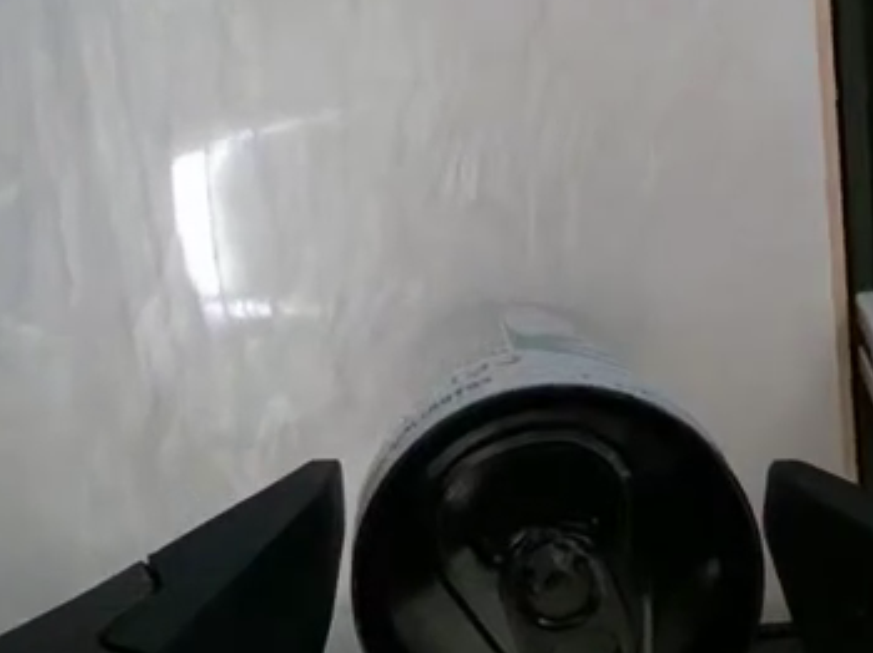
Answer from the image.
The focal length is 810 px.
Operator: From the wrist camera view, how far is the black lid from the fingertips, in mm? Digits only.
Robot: 9
